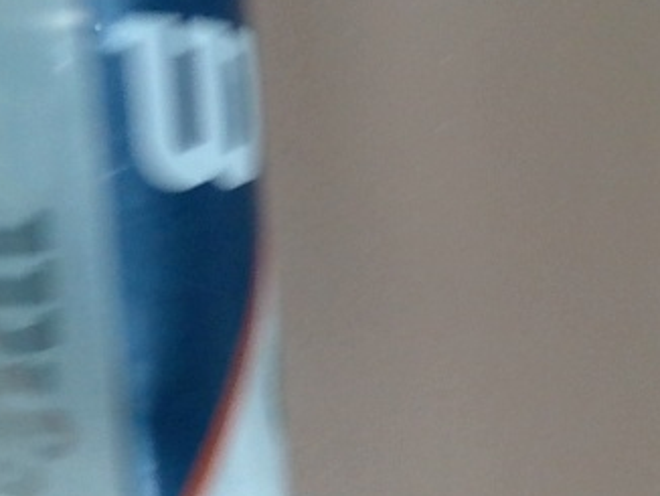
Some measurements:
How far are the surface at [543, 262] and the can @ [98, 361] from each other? Approximately 176 millimeters.
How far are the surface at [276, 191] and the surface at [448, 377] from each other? Approximately 83 millimeters.
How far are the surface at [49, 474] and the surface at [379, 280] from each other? Approximately 130 millimeters.
